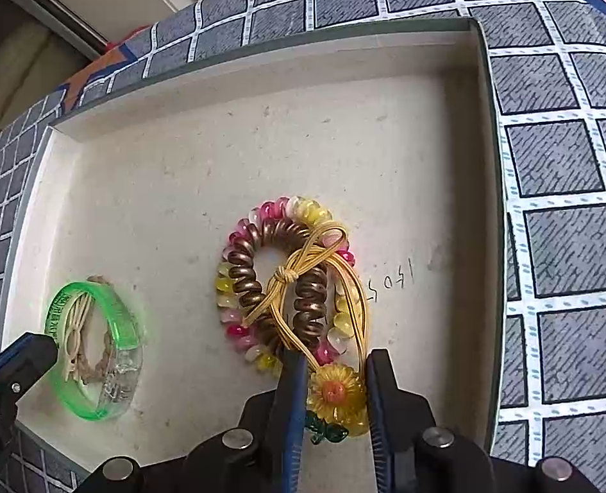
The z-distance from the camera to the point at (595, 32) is 13.5 cm.
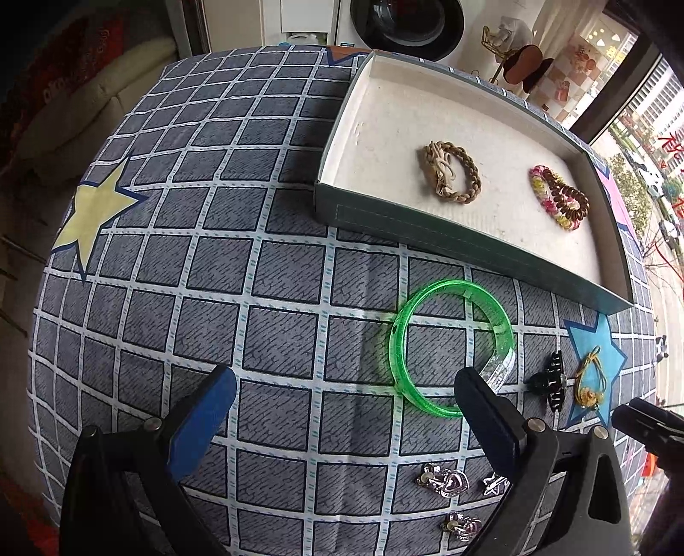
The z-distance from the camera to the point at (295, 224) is 15.1 cm.
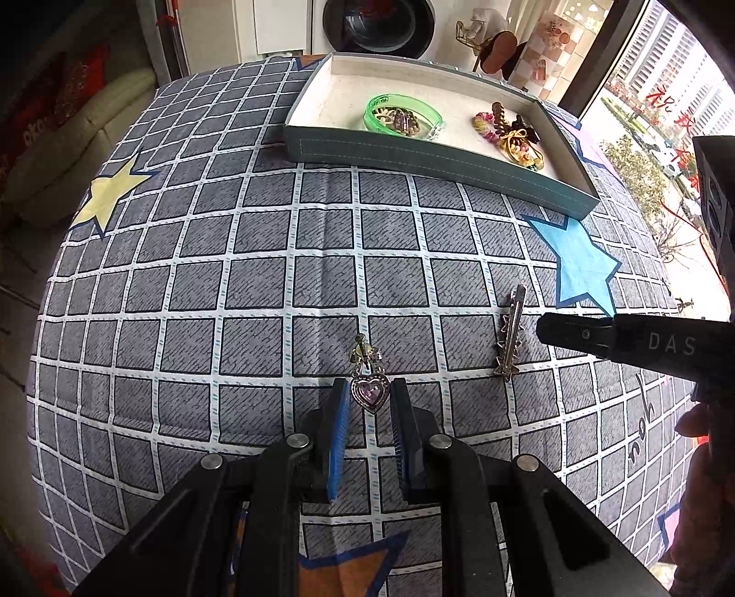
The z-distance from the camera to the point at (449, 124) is 23.8 cm.
